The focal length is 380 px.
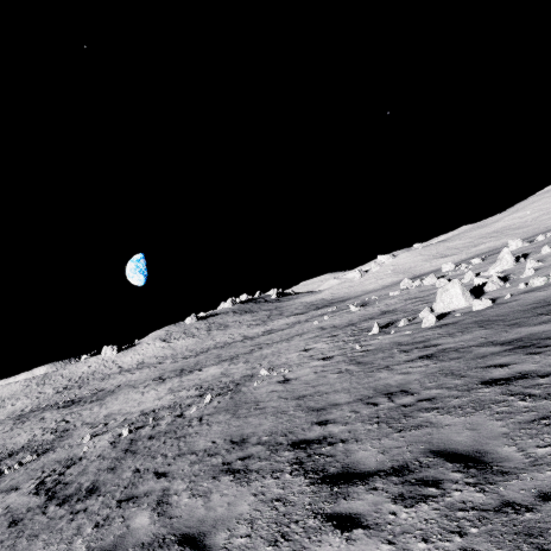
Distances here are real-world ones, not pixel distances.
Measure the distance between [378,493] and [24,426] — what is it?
41.6 meters

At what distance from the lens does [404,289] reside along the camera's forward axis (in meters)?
42.9

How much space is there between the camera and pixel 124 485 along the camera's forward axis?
30.6 ft

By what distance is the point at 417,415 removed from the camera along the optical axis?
301 inches

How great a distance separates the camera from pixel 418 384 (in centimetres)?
955

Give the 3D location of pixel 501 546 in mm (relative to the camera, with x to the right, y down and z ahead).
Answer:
(2095, 2545, 3775)

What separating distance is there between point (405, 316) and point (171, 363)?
38164 mm

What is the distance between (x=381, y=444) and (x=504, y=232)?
3424 inches

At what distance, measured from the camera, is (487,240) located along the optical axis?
80.1 meters

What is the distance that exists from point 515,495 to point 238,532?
3.56 m

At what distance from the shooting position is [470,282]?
2759 centimetres

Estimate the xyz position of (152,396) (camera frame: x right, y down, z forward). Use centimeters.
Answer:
(-918, 898, 2758)

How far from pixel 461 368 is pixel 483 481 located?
5159 millimetres

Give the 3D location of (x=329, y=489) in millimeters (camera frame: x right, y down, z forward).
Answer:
(786, 3234, 5843)

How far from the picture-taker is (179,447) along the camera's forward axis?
1115 cm

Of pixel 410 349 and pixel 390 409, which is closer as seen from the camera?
pixel 390 409

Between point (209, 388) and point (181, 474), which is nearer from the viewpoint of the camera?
point (181, 474)

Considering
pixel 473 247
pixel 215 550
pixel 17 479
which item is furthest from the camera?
pixel 473 247

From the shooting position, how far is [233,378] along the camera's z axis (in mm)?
22185

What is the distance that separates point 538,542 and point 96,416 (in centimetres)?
2944

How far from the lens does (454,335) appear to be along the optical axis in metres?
13.6

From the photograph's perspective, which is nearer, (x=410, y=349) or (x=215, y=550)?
(x=215, y=550)

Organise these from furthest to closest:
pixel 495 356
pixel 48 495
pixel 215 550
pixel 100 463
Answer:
1. pixel 100 463
2. pixel 48 495
3. pixel 495 356
4. pixel 215 550
